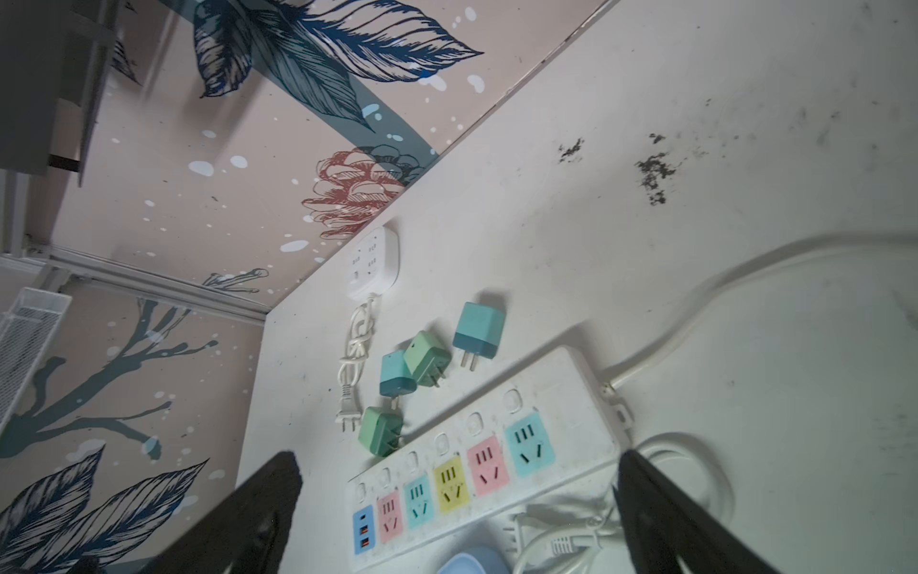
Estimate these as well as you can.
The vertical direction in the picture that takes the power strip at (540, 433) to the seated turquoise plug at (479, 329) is up.
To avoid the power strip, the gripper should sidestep left.
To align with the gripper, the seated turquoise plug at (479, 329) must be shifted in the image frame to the left.
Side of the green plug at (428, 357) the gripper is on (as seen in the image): right
